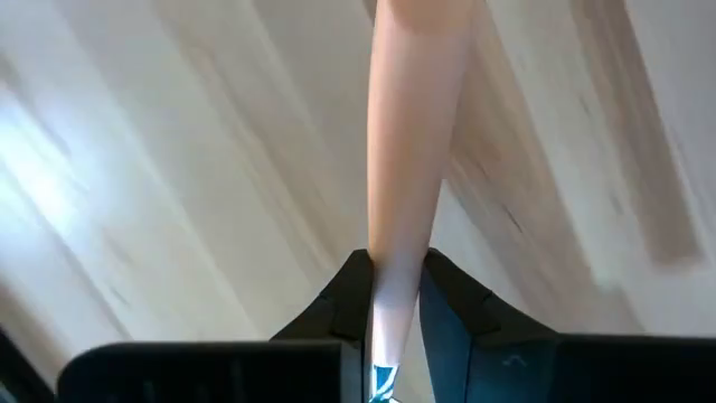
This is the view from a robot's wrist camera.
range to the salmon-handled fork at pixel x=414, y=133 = 8.3cm.
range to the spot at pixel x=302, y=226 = 18.9cm.
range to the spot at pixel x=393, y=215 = 9.3cm.
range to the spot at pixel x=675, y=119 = 14.3cm.
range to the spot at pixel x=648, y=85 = 14.1cm.
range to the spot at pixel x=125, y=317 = 23.2cm.
